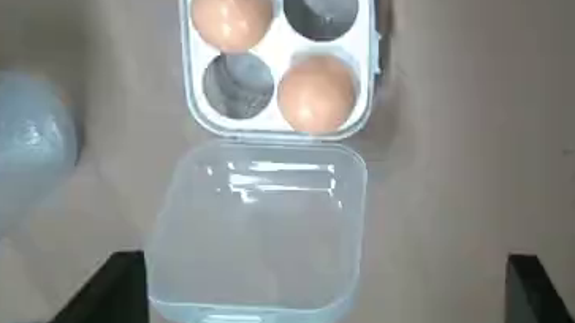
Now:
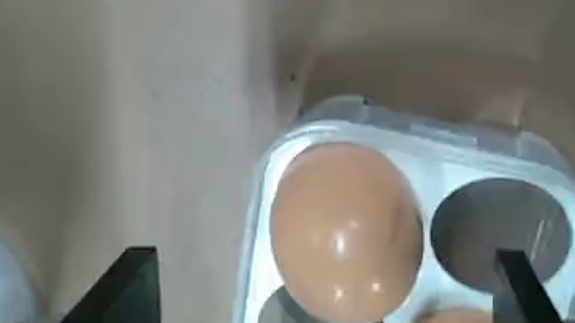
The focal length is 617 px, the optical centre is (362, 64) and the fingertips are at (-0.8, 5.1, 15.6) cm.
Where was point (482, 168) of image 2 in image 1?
out of view
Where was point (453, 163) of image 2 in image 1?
out of view
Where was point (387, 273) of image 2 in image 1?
[249, 18]
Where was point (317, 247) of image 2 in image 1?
[213, 15]
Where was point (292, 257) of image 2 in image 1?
[201, 22]
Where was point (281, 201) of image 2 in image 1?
[194, 1]
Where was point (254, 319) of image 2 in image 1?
[199, 82]
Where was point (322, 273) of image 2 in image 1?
[217, 26]
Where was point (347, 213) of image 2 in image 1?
out of view
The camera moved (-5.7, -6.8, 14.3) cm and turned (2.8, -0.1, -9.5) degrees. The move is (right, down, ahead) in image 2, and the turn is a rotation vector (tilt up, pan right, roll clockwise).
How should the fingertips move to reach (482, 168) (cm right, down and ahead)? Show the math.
Same point in image 1: out of view, so can't triangulate
Depth ≈ 16.7 cm
Right of the camera = (x − centre x) × depth ÷ focal length = (482 − 362) × 16.7 ÷ 617 = 3.2 cm
Down from the camera = (y − centre y) × depth ÷ focal length = (168 − 64) × 16.7 ÷ 617 = 2.8 cm
From the fingertips = (right, down, depth) − fingertips = (3.2, 2.8, 16.7) − (-0.8, 5.1, 15.6) = (4.0, -2.3, 1.1) cm
Is that point where the fingertips would close? no
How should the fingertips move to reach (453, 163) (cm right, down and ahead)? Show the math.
Same point in image 1: out of view, so can't triangulate
Depth ≈ 16.8 cm
Right of the camera = (x − centre x) × depth ÷ focal length = (453 − 362) × 16.8 ÷ 617 = 2.5 cm
Down from the camera = (y − centre y) × depth ÷ focal length = (163 − 64) × 16.8 ÷ 617 = 2.7 cm
From the fingertips = (right, down, depth) − fingertips = (2.5, 2.7, 16.8) − (-0.8, 5.1, 15.6) = (3.3, -2.4, 1.2) cm
Is that point where the fingertips would close? no
